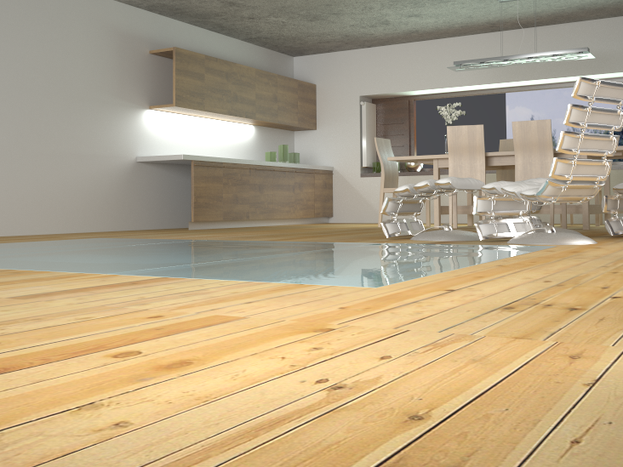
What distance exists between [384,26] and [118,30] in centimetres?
321

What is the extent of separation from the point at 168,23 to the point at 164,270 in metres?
6.29

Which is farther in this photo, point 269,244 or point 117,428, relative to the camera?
point 269,244

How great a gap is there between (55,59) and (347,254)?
4710 millimetres

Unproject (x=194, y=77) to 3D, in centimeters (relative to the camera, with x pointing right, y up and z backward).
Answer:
(-133, 176, -845)

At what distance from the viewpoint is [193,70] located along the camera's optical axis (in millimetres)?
8432

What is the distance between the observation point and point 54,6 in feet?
23.6

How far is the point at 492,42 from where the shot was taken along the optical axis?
9.48 m

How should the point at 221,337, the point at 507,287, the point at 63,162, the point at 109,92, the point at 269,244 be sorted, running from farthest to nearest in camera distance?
the point at 109,92, the point at 63,162, the point at 269,244, the point at 507,287, the point at 221,337

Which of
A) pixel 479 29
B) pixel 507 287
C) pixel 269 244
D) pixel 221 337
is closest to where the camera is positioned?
pixel 221 337

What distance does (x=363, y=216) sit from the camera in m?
10.5

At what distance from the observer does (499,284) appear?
232cm

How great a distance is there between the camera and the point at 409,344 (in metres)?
1.35

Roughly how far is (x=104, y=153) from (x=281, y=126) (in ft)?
10.2

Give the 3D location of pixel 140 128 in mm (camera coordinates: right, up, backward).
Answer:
(-1879, 1162, -8265)

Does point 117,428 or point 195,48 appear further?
point 195,48

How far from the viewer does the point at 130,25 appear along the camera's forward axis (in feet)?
26.6

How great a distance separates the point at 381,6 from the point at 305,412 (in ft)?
25.6

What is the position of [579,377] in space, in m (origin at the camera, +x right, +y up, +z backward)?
(0.38, -0.20, -1.08)

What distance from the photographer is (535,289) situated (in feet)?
7.13

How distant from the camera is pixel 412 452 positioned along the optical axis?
768 mm

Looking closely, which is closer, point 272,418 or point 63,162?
point 272,418

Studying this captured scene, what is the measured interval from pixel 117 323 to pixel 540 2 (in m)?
7.55
